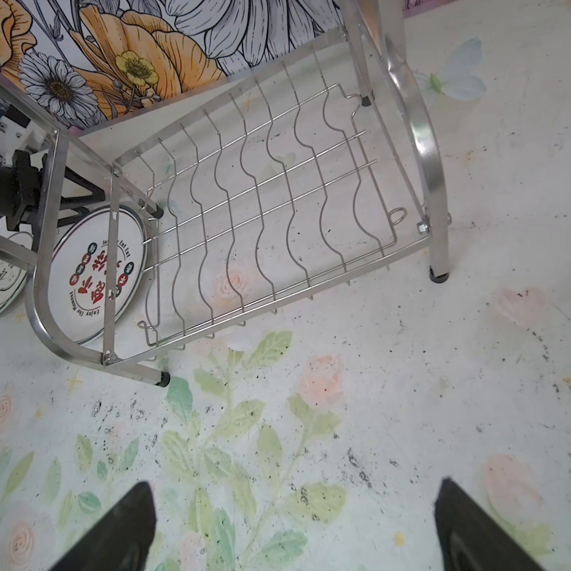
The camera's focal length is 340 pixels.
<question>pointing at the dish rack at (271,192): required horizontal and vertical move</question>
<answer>Left: 0.031 m and up: 0.016 m.</answer>
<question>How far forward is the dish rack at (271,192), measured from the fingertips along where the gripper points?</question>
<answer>0.355 m.</answer>
